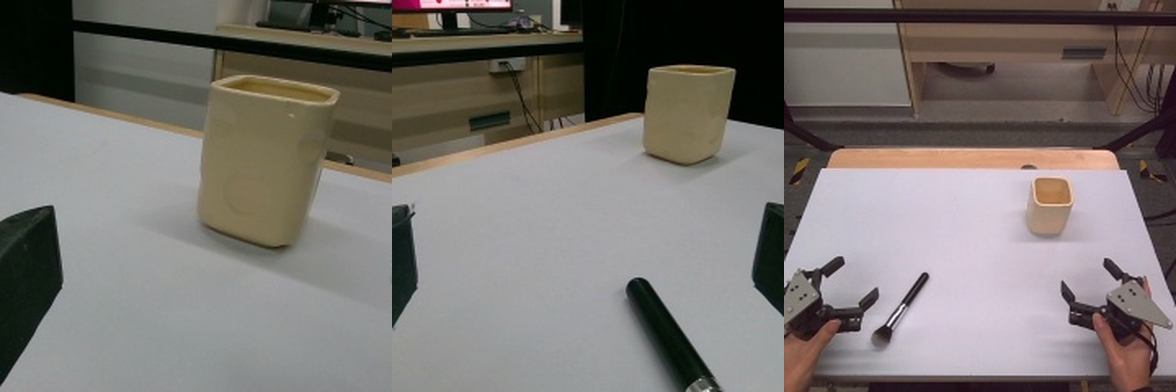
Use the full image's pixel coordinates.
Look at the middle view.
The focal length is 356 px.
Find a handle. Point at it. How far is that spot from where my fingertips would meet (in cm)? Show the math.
Where the fingertips would meet: at (576, 219), depth ≈ 11.4 cm
Handle: at (668, 335), depth ≈ 18.3 cm
Ahead = object depth - fingertip depth = 18.3 - 11.4 = 6.9 cm
Right of the fingertips ≈ 5.4 cm
Down from the fingertips ≈ 6.5 cm
Straight-line distance = √(ahead² + right² + down²) = √(6.9² + 5.4² + 6.5²) = 10.9 cm
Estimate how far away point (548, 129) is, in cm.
185.1
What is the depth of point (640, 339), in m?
0.20
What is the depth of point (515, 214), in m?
0.34
